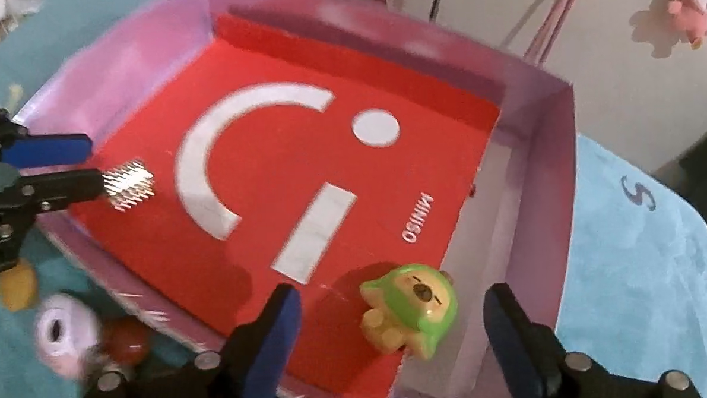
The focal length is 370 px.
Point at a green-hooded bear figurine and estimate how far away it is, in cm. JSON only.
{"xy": [411, 303], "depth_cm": 15.6}
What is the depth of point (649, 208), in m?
0.263
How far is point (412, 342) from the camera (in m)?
0.153
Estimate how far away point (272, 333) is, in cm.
8.8
